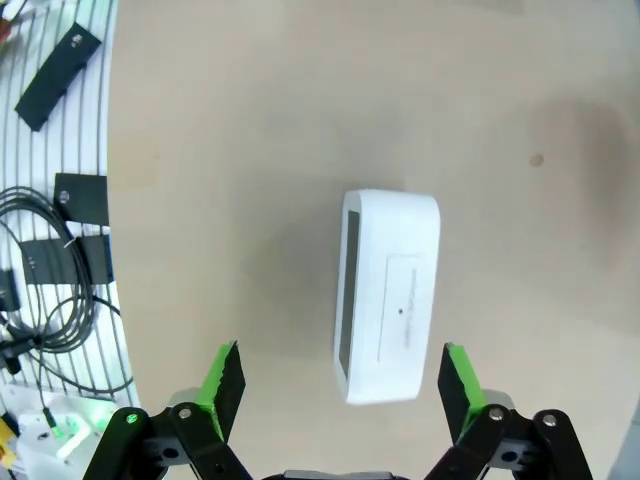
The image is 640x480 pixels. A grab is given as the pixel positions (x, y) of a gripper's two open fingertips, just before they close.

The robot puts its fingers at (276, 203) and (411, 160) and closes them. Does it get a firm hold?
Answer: No

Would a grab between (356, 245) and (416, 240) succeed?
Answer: No

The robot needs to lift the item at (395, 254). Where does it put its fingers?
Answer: [[317, 296], [441, 299]]

